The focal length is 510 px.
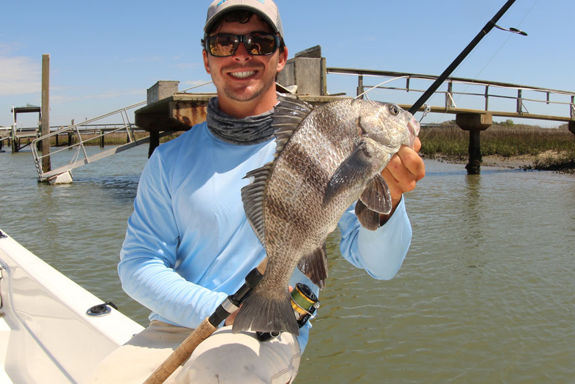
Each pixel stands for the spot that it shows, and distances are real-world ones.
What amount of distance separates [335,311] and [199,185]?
189 inches

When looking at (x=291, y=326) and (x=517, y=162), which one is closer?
(x=291, y=326)

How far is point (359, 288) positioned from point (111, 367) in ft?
18.9

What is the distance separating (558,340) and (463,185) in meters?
14.3

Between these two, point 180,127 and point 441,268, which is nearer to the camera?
point 441,268

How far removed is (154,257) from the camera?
8.18 feet

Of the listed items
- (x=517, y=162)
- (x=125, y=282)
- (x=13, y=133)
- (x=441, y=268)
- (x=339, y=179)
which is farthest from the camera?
(x=13, y=133)

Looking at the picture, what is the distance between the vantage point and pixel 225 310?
6.82 ft

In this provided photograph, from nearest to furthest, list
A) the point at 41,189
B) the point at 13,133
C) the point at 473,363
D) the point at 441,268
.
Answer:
the point at 473,363
the point at 441,268
the point at 41,189
the point at 13,133

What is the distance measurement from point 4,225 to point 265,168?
42.6ft

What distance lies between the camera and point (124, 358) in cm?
240

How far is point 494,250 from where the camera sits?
9770 millimetres

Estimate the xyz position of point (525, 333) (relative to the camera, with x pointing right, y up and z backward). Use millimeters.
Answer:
(2834, -1685, -6235)

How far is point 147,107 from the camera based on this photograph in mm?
15667

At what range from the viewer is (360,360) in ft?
18.5

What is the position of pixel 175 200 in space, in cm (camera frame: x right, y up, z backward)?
(-56, -4, -256)

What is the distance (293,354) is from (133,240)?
3.13 feet

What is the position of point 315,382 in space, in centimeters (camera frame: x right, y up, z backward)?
(28, -193, -522)

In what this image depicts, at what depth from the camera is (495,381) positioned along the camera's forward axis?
522 cm

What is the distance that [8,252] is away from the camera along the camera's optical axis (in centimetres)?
479

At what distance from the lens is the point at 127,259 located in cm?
249

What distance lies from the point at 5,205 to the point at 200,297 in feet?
52.1

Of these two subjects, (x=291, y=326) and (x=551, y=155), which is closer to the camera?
(x=291, y=326)
